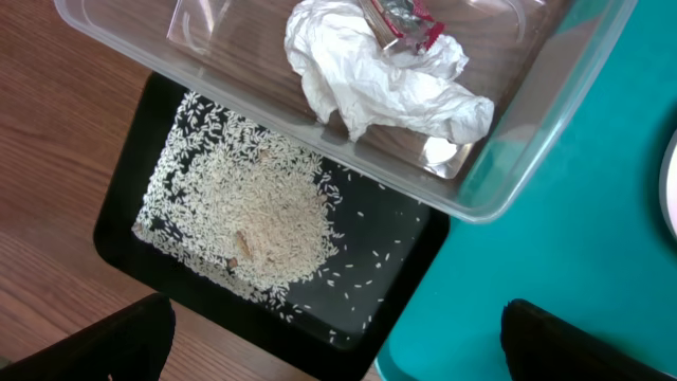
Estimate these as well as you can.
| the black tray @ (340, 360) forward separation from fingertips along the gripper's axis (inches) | 5.8 |
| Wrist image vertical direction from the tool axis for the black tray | down |
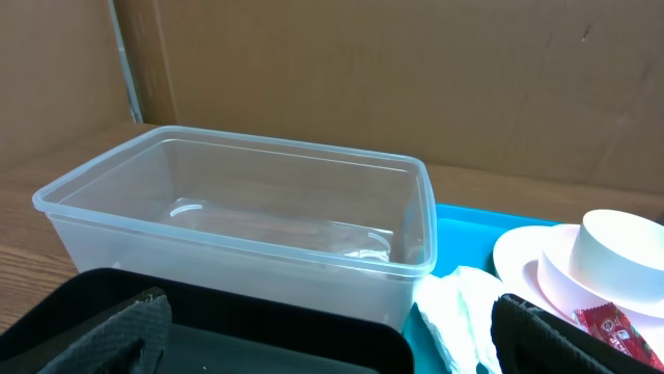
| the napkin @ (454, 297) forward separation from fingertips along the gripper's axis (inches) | 4.7 |
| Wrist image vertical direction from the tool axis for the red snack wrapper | down |
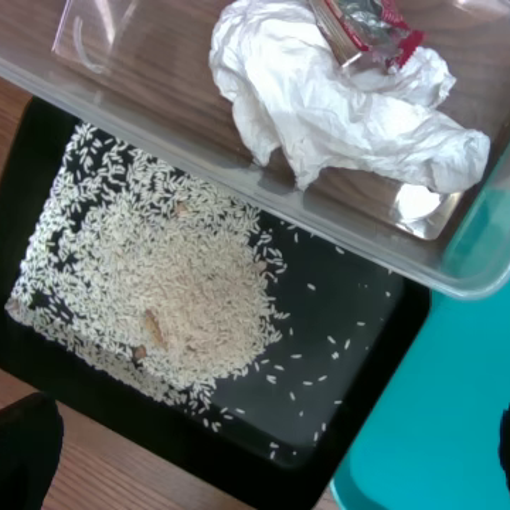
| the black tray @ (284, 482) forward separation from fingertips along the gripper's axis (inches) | 5.8 |
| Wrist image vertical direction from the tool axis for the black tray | down |
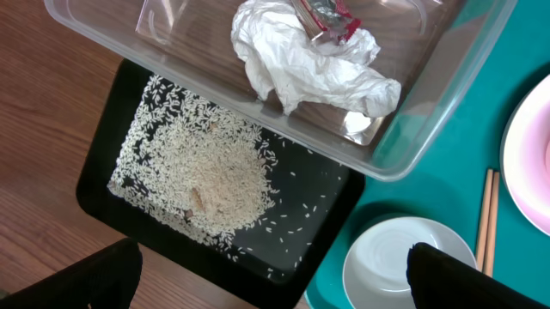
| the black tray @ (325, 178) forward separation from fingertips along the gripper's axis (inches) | 7.6 |
